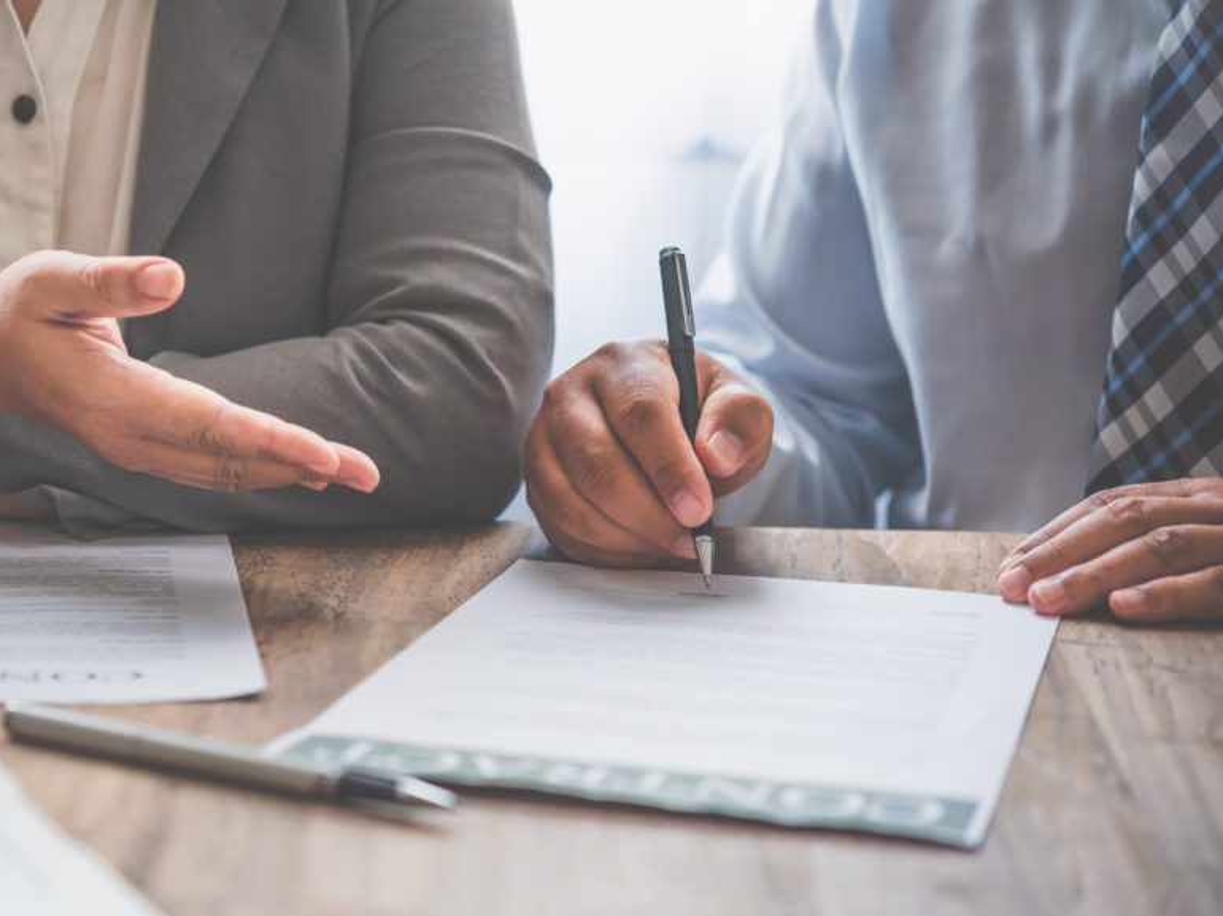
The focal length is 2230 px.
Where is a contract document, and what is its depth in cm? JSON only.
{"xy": [710, 697], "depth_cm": 70.6}
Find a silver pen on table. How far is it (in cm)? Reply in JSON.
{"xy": [218, 759], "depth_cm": 64.2}
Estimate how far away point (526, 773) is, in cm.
64.3
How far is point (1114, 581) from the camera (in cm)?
82.2
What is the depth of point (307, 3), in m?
1.020
